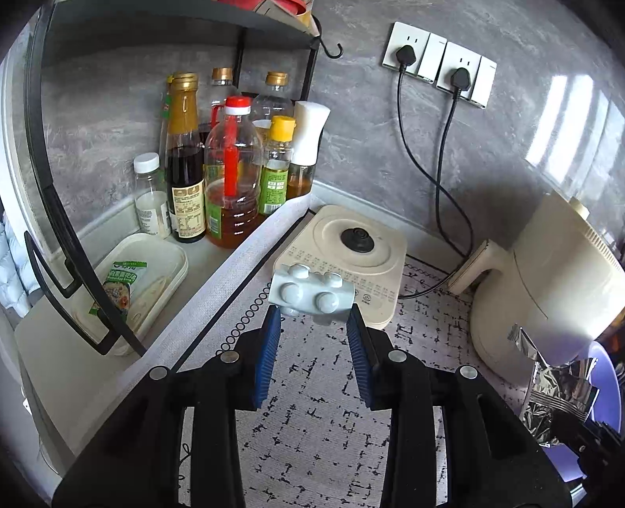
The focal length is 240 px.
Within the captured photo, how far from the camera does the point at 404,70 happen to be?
0.887 ft

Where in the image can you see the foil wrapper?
(549,389)

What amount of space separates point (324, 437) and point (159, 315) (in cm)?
23.5

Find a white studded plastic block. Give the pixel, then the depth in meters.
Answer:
(311, 293), 0.113 meters

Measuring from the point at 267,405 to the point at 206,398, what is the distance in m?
0.190

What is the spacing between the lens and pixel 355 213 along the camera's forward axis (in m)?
0.450

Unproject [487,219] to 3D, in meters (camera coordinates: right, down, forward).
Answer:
(0.323, -0.062, 0.362)

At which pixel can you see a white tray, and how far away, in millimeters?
[166, 258], 296 millimeters

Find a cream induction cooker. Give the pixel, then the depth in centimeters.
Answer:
(344, 258), 35.4 centimeters

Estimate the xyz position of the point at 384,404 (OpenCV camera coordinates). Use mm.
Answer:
(24, 50, 67)

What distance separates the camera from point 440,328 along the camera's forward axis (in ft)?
1.056

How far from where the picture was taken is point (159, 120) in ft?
0.948

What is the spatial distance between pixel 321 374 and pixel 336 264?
0.507 ft

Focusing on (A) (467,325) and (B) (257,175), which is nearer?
(B) (257,175)

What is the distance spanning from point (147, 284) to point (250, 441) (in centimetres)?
22.2

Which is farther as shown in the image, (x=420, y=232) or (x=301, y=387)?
(x=420, y=232)

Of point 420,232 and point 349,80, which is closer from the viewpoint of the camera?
point 349,80

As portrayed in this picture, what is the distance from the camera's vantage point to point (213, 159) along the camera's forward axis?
0.270m

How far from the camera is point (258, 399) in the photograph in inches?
2.72

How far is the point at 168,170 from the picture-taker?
0.271 m

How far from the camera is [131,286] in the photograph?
0.769ft

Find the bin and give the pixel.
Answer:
[606, 393]
